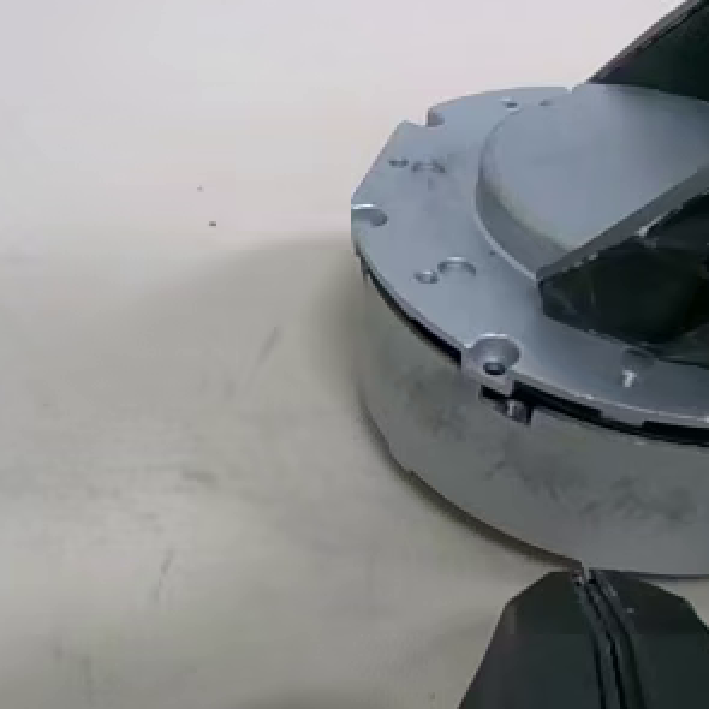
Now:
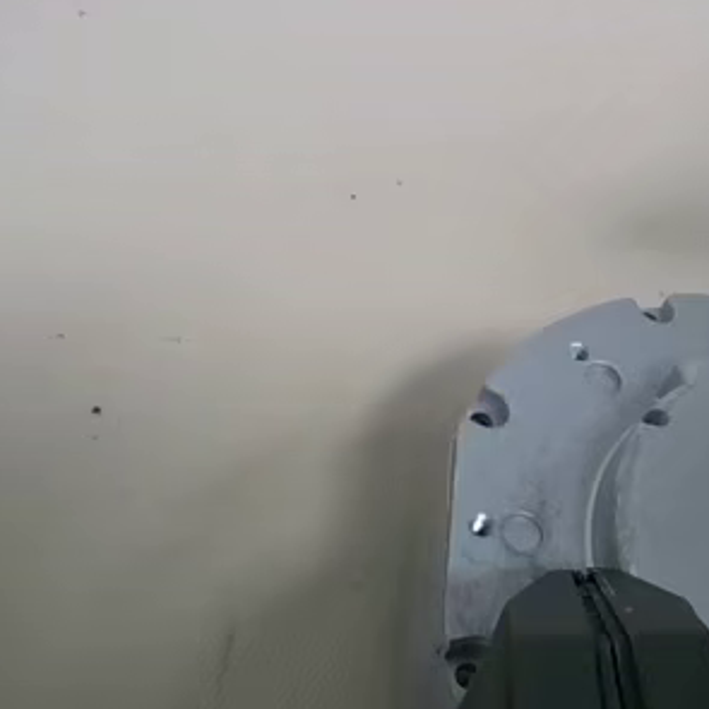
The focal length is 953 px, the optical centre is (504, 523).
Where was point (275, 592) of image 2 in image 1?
[329, 311]
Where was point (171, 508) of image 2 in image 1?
[269, 262]
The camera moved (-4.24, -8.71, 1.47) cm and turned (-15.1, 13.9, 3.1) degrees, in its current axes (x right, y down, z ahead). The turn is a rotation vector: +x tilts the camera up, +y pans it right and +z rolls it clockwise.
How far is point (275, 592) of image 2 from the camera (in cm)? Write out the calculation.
Match in image 1: (329, 311)
Lens distortion: small
Without the rotation = (329, 311) rotated by (15.1, -13.9, -3.1) degrees = (17, 9)
Disparity in y = 9 − 592 = -583 px
Pixels from centre = 9 − 523 = -514 px
Depth = (focal length × move down − pixels from centre × move ahead) / disparity = (953 × (-8.71) − (-514) × 1.47) / (-583) = (-8300.63 − (-755.58)) / (-583) = -7545.05 / (-583) = 12.9 cm
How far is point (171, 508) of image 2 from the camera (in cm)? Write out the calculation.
Match in image 1: (269, 262)
Lens distortion: small
Without the rotation = (269, 262) rotated by (15.1, -13.9, -3.1) degrees = (-74, -61)
Disparity in y = -61 − 508 = -569 px
Pixels from centre = -61 − 523 = -584 px
Depth = (focal length × move down − pixels from centre × move ahead) / disparity = (953 × (-8.71) − (-584) × 1.47) / (-569) = (-8300.63 − (-858.48)) / (-569) = -7442.15 / (-569) = 13.1 cm
